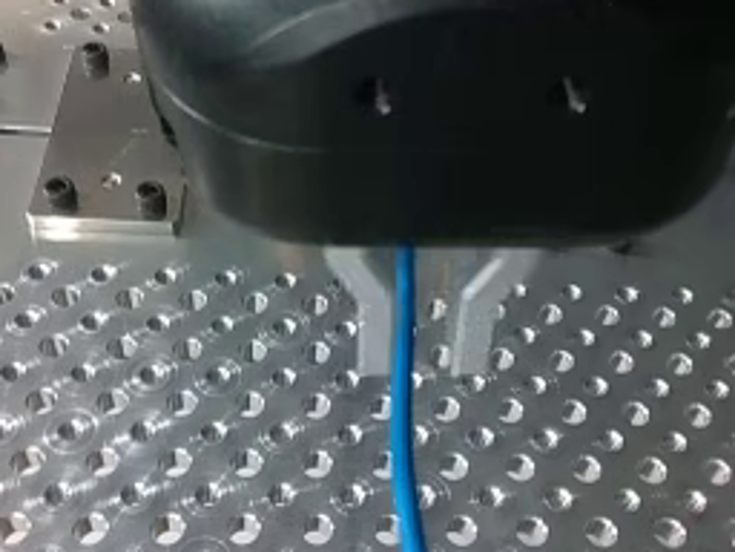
(1) the spot at [322, 271] vs the spot at [130, 458], which is further away
Solution: spot at [322, 271]
(2) depth from camera for the spot at [251, 323]
Measure in m. A rough figure will do. Digits only.
Solution: 0.28
(3) The spot at [27, 429] is how far from the camera? Measure in m. A rough figure will do. Digits only.
Solution: 0.25
(4) Along the viewing direction, how far away is the spot at [710, 513]? Measure in m. A rough figure will do. Digits only.
Solution: 0.25
(5) Work out how far the spot at [144, 441] is from the camera's viewpoint. Measure in m. A rough figure will do. Digits only.
Solution: 0.25
